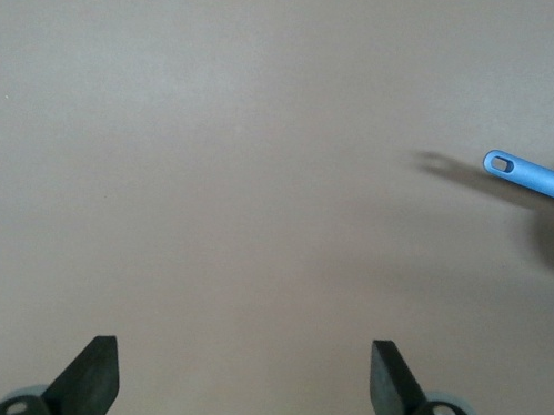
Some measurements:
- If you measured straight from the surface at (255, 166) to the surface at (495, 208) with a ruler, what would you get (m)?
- 0.356 m
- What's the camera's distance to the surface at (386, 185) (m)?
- 0.631 m
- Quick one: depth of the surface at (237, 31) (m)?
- 0.602 m
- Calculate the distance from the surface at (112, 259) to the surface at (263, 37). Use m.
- 0.403 m
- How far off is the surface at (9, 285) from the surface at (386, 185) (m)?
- 0.611 m
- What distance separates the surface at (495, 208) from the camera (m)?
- 0.630 m
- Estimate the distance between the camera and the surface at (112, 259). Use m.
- 0.665 m
